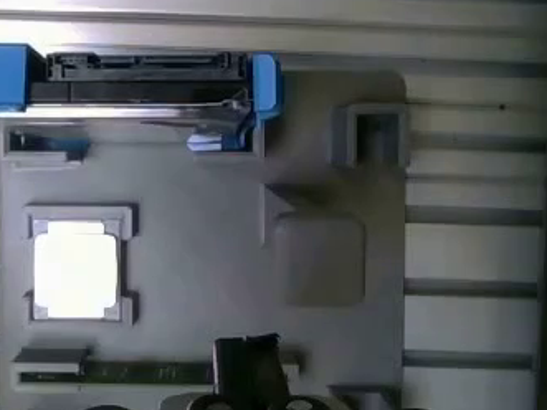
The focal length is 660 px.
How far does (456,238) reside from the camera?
0.366m

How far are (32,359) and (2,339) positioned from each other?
22 mm

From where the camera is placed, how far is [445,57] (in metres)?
0.361

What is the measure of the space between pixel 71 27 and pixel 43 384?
0.617 feet

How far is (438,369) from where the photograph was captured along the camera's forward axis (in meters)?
0.366

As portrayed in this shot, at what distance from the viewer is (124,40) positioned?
0.343m

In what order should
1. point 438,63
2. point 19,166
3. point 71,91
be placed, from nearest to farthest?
point 71,91
point 19,166
point 438,63

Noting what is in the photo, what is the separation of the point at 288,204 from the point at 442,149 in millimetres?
88

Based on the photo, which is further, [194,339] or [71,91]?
[194,339]

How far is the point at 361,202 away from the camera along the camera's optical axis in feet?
1.163

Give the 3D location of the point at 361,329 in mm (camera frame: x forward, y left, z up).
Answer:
(357, -45, -65)

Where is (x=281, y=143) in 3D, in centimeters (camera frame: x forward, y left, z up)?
(35.2, -0.4, 3.3)

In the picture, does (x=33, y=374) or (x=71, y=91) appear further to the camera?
(x=33, y=374)

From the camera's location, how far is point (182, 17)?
345mm

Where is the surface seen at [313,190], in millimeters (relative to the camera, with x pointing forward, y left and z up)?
(351, -20, 8)

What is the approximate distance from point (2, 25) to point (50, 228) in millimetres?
115

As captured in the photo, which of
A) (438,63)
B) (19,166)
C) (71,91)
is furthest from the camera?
(438,63)

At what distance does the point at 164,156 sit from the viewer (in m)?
0.341

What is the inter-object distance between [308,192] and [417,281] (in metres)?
0.076

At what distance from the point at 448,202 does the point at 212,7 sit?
0.539ft

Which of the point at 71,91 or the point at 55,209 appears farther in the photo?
the point at 55,209

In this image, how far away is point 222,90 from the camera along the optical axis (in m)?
0.197

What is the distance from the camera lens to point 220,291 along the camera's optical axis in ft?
1.135
